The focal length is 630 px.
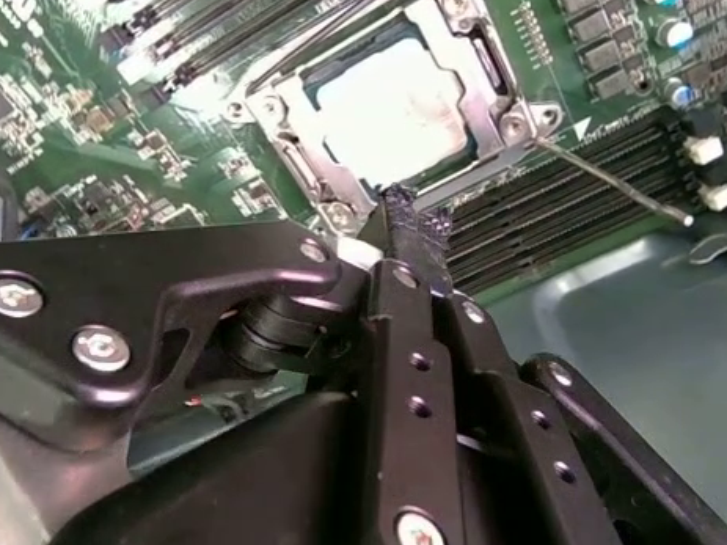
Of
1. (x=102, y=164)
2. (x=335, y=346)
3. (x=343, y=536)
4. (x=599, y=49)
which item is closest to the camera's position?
(x=343, y=536)

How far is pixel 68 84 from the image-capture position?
0.213 m

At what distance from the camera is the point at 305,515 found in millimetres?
68

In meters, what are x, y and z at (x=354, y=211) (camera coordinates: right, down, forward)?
(-0.004, -0.023, 0.231)

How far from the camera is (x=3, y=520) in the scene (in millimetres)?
66

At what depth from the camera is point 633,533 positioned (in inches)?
3.78

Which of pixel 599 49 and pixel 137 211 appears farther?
pixel 137 211

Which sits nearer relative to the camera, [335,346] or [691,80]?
[335,346]

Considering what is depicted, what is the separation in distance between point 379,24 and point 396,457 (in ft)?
0.524

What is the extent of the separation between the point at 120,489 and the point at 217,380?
40 mm

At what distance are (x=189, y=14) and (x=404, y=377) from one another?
0.159 metres

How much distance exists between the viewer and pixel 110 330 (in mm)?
74

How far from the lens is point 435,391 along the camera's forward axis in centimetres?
8.7

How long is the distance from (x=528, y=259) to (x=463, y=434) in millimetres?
157

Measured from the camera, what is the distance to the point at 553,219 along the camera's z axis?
23.6 cm

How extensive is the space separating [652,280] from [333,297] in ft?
0.529

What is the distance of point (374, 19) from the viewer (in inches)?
7.84

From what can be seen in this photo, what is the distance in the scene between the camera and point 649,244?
242mm

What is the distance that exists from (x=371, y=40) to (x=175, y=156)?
83 mm

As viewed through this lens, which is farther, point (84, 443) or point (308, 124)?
point (308, 124)

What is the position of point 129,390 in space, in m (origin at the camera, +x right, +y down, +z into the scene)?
(-0.026, 0.013, 0.068)

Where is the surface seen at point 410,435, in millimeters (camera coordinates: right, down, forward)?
(6, 20, 76)

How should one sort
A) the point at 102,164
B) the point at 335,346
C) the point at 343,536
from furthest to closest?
1. the point at 102,164
2. the point at 335,346
3. the point at 343,536
